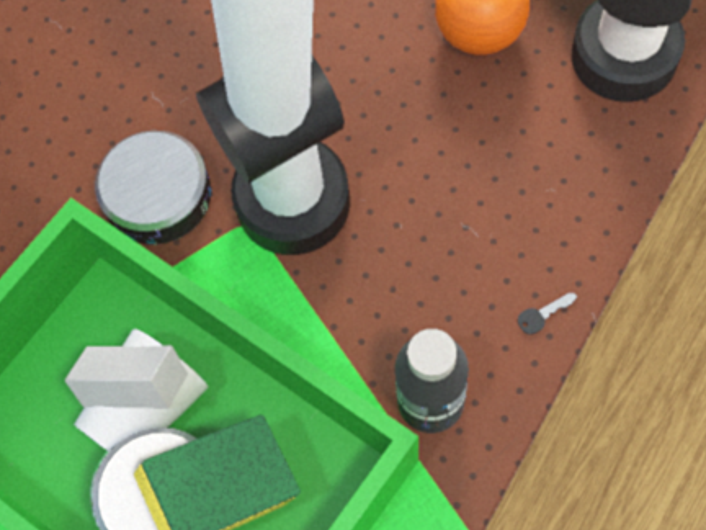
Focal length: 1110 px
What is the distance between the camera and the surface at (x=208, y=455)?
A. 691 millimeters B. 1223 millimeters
A
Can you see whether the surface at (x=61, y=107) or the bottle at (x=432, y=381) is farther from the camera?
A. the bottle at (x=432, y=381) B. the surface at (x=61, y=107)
B
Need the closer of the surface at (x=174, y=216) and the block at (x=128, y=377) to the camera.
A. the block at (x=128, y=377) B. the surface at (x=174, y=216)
A
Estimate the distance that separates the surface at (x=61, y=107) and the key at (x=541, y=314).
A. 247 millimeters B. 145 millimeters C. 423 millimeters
C
